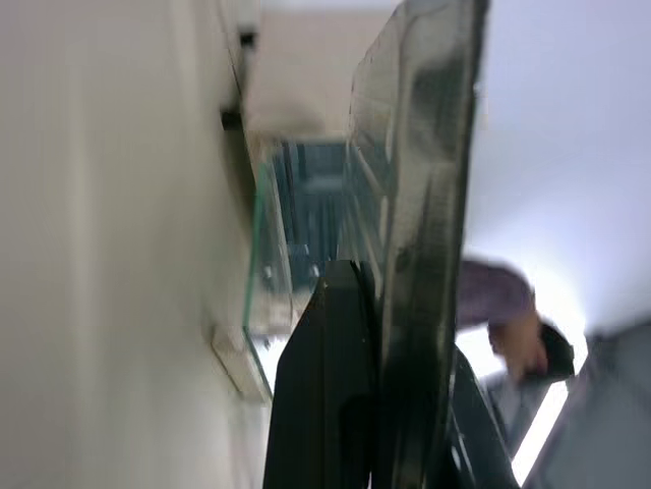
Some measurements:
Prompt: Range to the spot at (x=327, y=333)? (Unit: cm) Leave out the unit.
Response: 6.5

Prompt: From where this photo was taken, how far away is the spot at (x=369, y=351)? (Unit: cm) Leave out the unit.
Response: 6.2

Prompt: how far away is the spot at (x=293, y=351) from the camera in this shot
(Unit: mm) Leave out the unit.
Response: 65

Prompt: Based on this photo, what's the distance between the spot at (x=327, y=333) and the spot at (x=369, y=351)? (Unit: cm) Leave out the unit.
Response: 0.7

